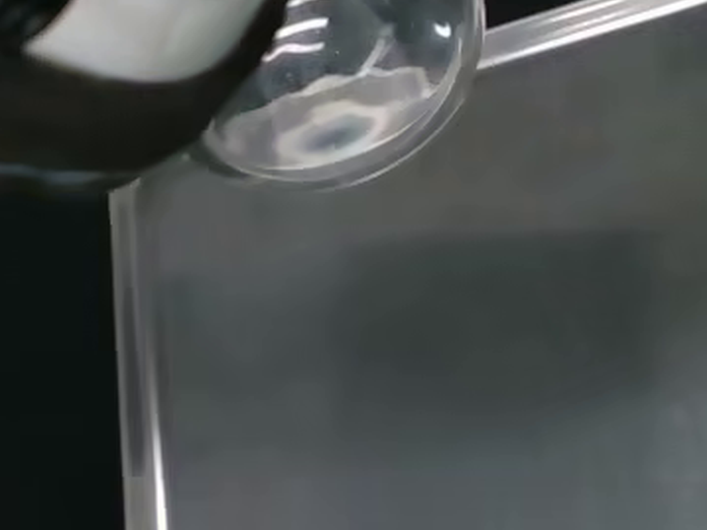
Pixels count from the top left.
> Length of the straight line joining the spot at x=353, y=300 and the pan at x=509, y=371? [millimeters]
44 millimeters
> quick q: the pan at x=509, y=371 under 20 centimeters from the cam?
no
